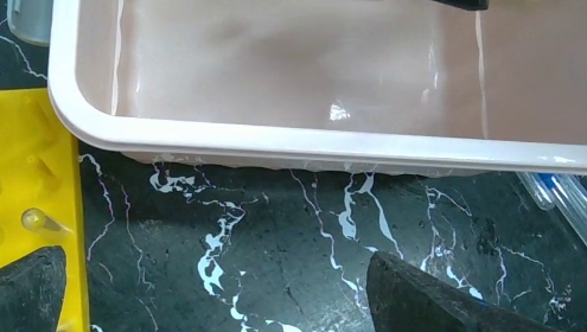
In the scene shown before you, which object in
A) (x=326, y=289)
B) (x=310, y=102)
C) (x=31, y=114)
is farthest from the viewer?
(x=310, y=102)

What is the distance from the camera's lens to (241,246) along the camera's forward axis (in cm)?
35.9

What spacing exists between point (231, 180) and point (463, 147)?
0.560 feet

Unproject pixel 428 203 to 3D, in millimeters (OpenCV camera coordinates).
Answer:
(100, 29, 403)

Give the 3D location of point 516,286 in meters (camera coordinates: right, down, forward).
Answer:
(0.167, 0.092, 0.407)

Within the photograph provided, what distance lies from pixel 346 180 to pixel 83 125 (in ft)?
0.733

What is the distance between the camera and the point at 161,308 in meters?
0.335

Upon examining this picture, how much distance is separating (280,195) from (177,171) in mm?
76

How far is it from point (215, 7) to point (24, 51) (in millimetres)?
144

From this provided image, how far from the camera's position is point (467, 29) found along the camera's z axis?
0.427m

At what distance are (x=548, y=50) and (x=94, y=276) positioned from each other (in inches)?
12.73

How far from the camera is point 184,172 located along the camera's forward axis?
35.9 cm

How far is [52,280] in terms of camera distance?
12.9 cm

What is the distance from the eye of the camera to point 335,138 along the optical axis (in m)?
0.233

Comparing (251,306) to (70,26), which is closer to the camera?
(70,26)

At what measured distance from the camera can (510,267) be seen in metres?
0.409

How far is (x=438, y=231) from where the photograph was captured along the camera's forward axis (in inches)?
15.73

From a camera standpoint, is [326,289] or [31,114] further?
[326,289]

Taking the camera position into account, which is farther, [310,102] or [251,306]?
[310,102]

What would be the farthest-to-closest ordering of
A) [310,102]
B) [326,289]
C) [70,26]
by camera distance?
[310,102], [326,289], [70,26]

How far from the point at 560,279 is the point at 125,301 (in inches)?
12.91

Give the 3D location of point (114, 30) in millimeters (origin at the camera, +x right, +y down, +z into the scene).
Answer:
(-121, -92, 339)

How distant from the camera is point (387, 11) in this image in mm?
428
